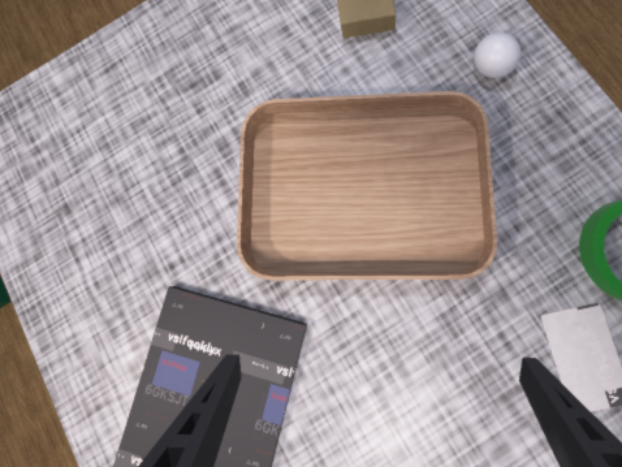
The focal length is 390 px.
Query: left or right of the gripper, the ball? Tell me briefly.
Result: Right for the ball.
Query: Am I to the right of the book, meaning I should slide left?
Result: Yes
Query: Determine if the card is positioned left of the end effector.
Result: No
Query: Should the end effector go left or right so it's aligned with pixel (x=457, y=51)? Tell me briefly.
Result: That's right.
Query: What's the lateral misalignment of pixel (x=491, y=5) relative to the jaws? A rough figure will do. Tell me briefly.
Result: 0.14 meters to the right, approximately.
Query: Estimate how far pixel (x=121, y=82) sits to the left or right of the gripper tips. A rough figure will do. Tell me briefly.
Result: Best guess: 0.27 meters to the left.
